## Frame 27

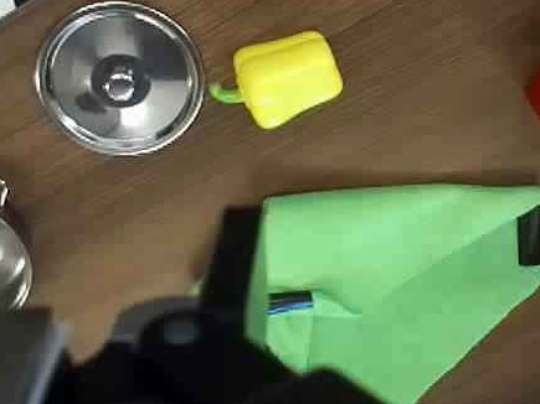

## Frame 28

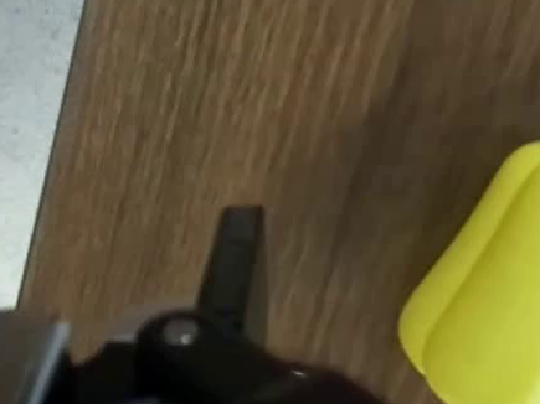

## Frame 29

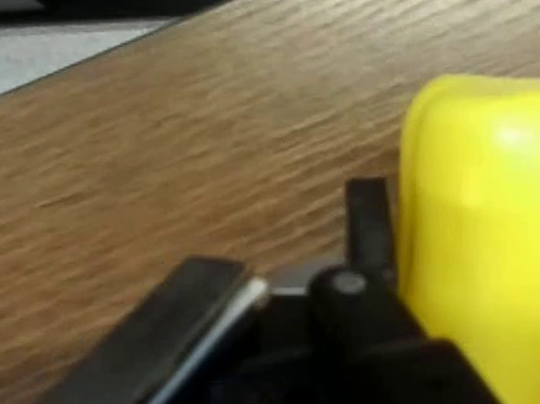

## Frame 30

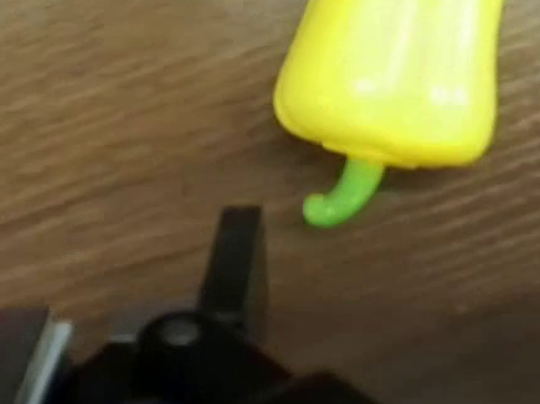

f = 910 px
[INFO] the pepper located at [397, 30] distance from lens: 19 centimetres.
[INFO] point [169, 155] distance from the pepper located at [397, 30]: 7 centimetres.
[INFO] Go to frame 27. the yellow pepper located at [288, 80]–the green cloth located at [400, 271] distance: 16 centimetres.
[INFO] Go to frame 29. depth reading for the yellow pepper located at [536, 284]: 15 centimetres.
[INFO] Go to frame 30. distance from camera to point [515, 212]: 23 centimetres.
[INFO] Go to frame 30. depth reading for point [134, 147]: 23 centimetres.
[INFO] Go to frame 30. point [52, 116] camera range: 23 centimetres.
